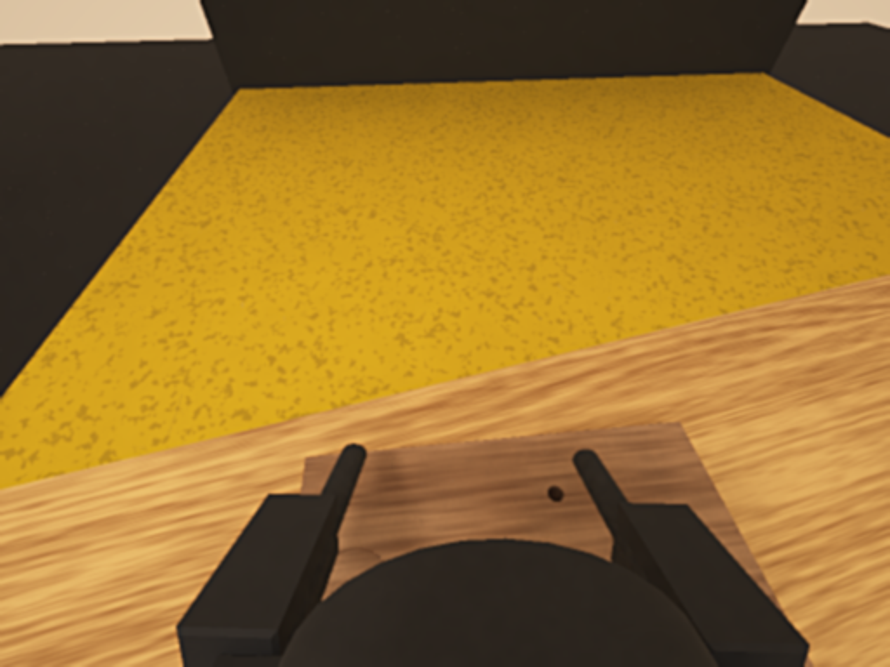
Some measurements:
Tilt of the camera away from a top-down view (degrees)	41°
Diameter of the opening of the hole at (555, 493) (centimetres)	0.7 cm
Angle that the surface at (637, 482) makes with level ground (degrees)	0°
